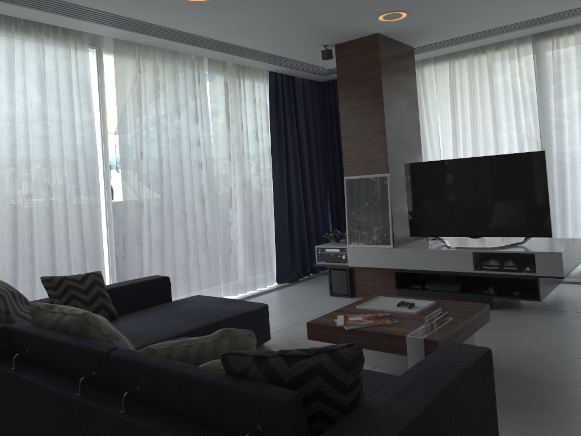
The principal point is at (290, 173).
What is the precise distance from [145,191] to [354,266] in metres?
2.13

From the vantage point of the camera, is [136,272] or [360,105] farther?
[360,105]

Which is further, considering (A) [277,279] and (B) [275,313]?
(A) [277,279]

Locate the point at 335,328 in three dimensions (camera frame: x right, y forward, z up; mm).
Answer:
(250, 2811, -870)

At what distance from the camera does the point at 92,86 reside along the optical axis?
4.44 metres

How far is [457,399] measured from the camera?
1.56 metres

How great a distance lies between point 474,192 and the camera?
4398 mm

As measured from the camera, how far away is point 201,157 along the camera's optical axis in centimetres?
509

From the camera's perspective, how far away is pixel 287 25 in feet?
14.4

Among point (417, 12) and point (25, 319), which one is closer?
point (25, 319)

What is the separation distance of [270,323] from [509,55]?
380cm

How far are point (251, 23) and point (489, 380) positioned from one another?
3.36m

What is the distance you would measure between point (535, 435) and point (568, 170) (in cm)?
368

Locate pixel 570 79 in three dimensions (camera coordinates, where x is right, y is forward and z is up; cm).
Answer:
(285, 510, 96)

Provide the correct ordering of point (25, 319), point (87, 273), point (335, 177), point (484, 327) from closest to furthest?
1. point (25, 319)
2. point (87, 273)
3. point (484, 327)
4. point (335, 177)

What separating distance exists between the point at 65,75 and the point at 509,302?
13.9ft

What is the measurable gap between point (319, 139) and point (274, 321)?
3.04 meters

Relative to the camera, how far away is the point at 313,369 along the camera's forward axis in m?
1.38

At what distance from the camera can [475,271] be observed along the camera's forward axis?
420 centimetres

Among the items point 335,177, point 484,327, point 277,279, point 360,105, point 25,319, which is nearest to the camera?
point 25,319

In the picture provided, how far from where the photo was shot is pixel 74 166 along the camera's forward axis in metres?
4.11

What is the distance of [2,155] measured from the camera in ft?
12.3

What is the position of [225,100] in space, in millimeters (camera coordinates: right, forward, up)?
(-703, 5422, 784)
